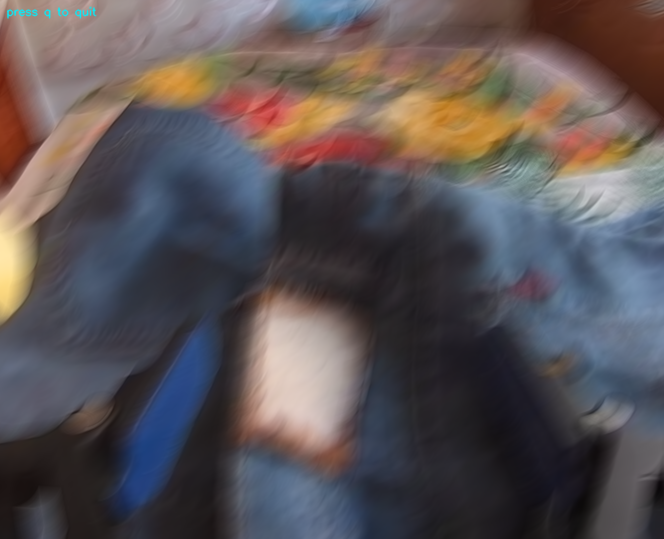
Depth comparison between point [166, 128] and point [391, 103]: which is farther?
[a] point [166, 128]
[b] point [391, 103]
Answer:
b
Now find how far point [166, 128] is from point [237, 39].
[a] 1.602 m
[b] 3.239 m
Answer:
a
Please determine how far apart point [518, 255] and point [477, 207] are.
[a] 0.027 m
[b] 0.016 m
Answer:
a
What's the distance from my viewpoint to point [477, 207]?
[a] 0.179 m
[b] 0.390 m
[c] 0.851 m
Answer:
a
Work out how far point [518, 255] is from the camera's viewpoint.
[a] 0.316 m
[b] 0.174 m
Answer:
b
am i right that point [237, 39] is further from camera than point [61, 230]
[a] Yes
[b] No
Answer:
a
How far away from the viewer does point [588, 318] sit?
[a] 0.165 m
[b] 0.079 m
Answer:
a
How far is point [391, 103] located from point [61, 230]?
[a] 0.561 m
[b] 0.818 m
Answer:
b
